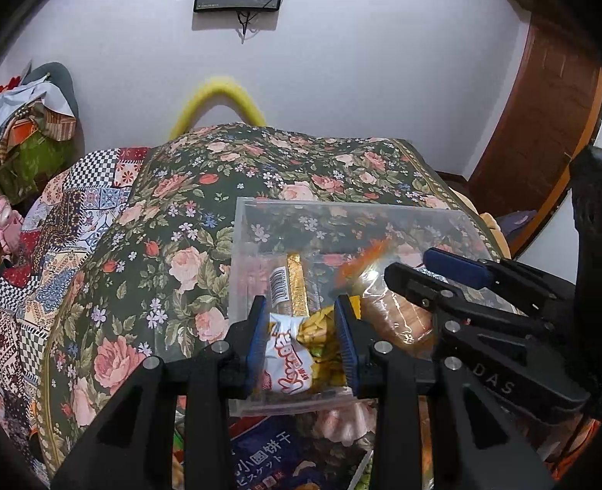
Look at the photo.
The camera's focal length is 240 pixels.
Prompt: Estimate the distance from the camera to the white-and-red wrapped snack at [289, 363]. (in inches) Just the number.
Response: 4.8

Prompt: Measured from the camera, is pixel [202, 336] farther than pixel [160, 104]? True or false?
Response: False.

Prompt: Does pixel [364, 332] appear closer to the camera than pixel [349, 239] in this picture? True or false?
Response: True.

Prompt: From where the camera sits, does pixel [438, 293] lie nearer than pixel [317, 245]? True or false?
Response: True.

